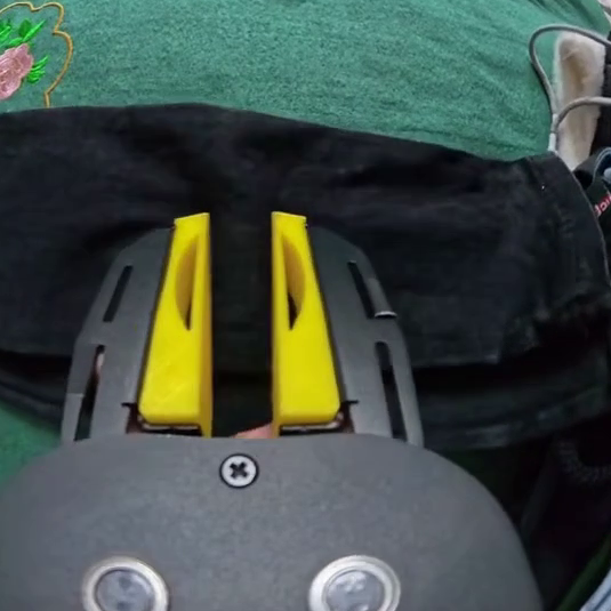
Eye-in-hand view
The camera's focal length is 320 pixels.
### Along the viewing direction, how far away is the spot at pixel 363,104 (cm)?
23.7 centimeters

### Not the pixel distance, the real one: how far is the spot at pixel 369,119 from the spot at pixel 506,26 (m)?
0.267 meters

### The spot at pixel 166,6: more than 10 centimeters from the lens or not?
yes

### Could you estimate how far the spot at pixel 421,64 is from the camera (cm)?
24.4 centimeters

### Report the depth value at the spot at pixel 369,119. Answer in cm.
23.8 centimeters

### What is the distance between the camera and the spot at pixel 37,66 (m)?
0.188 meters

